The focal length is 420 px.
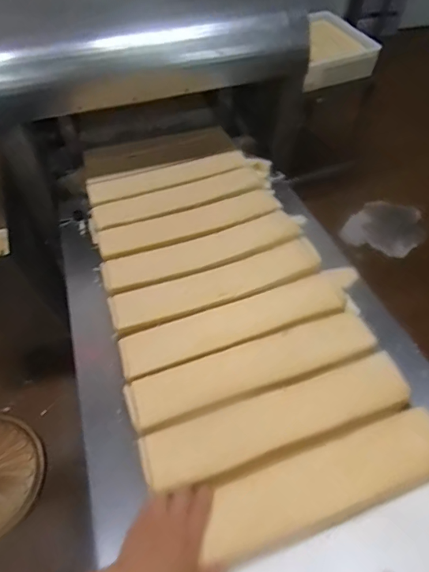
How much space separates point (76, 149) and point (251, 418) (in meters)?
0.868

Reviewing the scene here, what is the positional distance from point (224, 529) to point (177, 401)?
0.602 ft

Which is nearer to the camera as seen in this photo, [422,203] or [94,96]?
[94,96]

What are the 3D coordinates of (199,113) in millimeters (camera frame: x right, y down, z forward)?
(-41, -460, 1122)

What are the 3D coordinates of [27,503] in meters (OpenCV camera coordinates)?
(-0.631, 0.734, 1.420)

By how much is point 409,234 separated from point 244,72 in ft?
4.984

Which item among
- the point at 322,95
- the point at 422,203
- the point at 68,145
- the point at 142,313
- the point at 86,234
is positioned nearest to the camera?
the point at 142,313

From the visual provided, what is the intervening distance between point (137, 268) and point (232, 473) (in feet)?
1.361

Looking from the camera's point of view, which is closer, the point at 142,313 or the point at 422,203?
the point at 142,313

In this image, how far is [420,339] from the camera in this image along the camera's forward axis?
1.792 metres

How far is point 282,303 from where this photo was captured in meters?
0.688

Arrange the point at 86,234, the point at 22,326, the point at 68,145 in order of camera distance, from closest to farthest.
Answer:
the point at 86,234 → the point at 68,145 → the point at 22,326

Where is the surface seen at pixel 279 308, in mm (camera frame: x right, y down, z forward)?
(105, 37, 682)

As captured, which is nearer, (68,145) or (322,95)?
(68,145)

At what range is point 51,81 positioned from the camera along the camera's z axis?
81.5cm

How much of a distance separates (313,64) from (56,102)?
122.3 centimetres

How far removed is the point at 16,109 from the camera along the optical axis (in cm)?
82.6

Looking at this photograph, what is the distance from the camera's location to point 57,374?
5.497ft

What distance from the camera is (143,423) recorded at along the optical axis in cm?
59.6

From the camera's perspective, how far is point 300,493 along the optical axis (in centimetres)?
50.7

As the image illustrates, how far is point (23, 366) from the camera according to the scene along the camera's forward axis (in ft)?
5.343

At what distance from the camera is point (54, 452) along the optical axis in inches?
58.34

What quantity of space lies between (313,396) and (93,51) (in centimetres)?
72.6
